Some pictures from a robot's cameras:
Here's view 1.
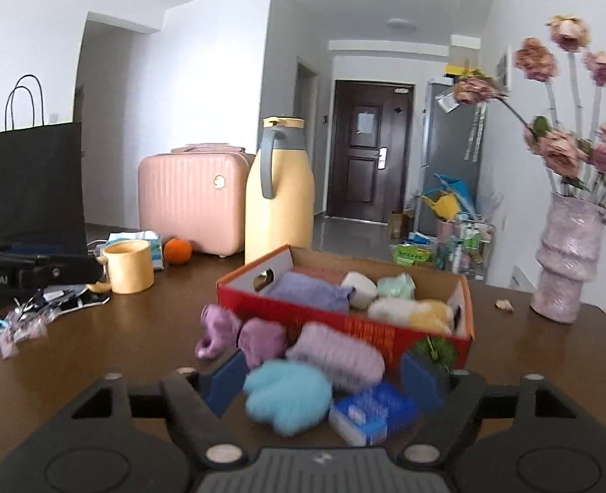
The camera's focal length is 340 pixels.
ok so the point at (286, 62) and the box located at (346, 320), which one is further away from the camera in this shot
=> The point at (286, 62), I'd say.
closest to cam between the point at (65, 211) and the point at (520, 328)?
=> The point at (520, 328), it seems.
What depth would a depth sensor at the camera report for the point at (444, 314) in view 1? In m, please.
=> Estimated at 0.41 m.
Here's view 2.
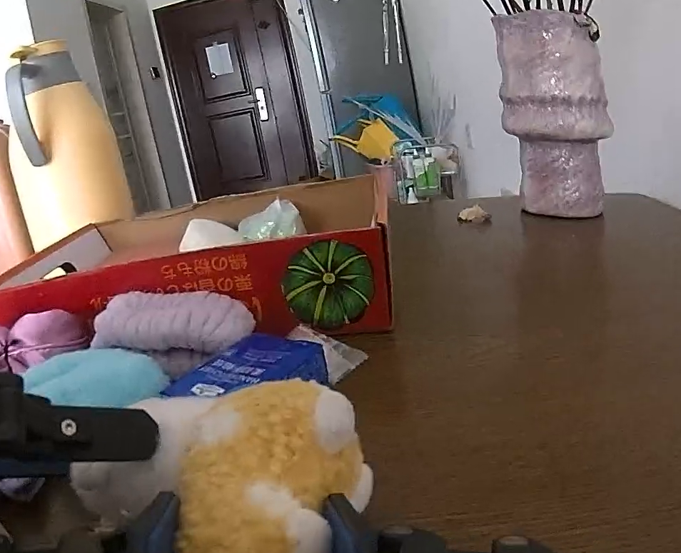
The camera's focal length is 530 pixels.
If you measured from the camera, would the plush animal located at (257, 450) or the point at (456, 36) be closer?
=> The plush animal located at (257, 450) is nearer.
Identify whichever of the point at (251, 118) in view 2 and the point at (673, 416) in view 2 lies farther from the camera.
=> The point at (251, 118) in view 2.
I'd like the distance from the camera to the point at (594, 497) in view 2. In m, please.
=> Roughly 0.18 m.
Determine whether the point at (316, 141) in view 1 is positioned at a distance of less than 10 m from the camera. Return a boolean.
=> True
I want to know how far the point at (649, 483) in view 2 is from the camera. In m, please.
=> The point at (649, 483) in view 2 sits about 0.18 m away.
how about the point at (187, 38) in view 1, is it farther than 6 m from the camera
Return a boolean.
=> False
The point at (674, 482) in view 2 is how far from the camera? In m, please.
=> Roughly 0.18 m from the viewpoint.
